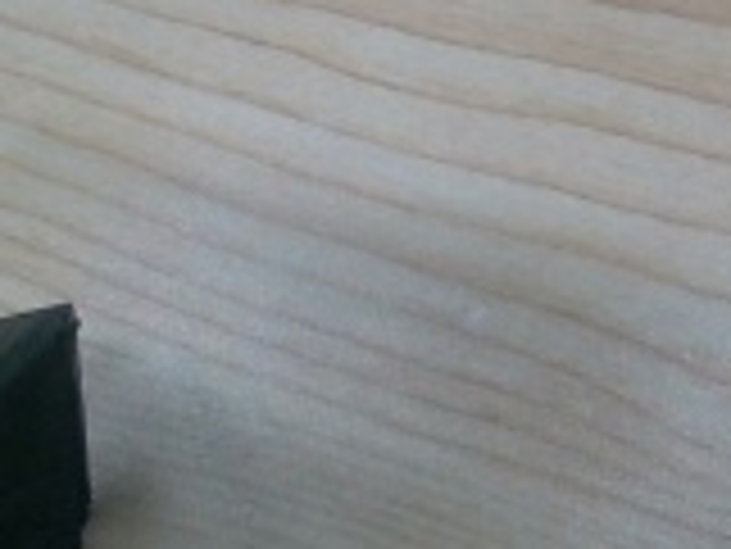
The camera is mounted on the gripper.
the surface at (533, 483) to the surface at (397, 537) dist (millimeters):
15
straight-line distance the surface at (442, 342) to the surface at (683, 537) (millimeters):
33
the surface at (397, 537) z-depth (millimeters):
100
less depth (the surface at (683, 537) vs the surface at (197, 24)):
surface at (683, 537)
true distance the surface at (88, 496) to the surface at (197, 24) (millimeters):
67
